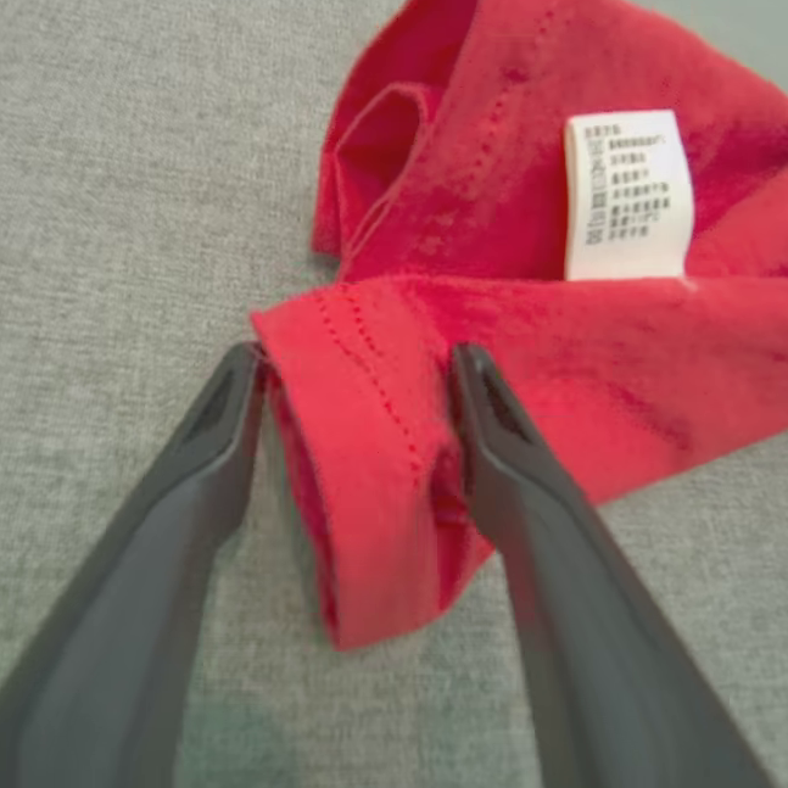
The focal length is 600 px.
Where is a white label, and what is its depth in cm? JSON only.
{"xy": [629, 177], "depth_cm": 10.5}
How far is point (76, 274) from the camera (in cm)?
11.1
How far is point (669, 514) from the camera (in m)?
0.121
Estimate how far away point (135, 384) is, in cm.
10.4
